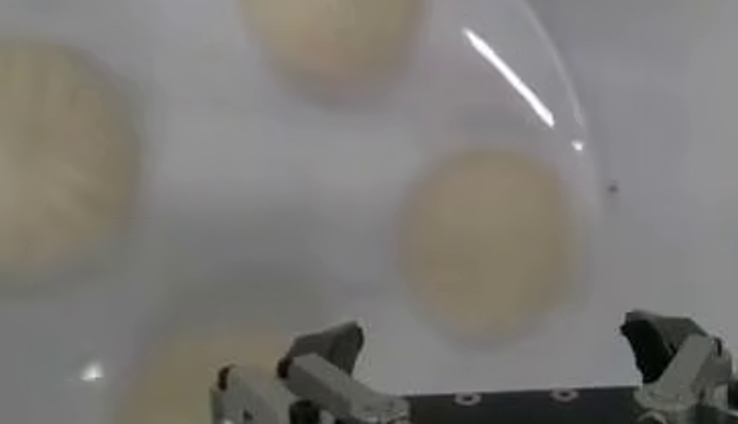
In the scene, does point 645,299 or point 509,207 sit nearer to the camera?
point 509,207

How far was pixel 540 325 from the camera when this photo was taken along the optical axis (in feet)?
1.10

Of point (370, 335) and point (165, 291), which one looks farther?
point (370, 335)

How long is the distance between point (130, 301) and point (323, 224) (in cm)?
8.3

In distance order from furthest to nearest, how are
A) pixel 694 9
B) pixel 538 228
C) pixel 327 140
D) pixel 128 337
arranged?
pixel 694 9 > pixel 538 228 > pixel 327 140 > pixel 128 337

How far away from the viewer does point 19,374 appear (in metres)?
0.27

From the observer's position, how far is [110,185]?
0.904 feet

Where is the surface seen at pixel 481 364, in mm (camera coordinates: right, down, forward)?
(55, 74, 325)

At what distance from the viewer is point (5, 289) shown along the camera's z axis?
265 mm

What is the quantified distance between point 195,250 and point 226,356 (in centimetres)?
4.5

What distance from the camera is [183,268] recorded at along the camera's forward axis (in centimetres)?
28.6

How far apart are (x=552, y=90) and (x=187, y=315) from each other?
0.20m

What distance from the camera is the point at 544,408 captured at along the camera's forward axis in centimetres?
15.5

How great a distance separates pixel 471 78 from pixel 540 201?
72 mm

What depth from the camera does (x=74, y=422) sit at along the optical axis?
0.27 metres

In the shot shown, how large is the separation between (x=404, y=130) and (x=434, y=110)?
0.02 m

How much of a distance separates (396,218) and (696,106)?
20.8cm

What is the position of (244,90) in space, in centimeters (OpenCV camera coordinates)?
(-5.3, -5.3, 29.5)

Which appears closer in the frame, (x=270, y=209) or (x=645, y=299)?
(x=270, y=209)

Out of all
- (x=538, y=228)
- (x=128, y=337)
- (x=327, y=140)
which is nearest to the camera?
(x=128, y=337)

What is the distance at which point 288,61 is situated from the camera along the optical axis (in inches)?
11.82

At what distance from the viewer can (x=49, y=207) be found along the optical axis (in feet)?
0.88

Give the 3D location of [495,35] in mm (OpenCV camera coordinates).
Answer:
(63, -87, 323)
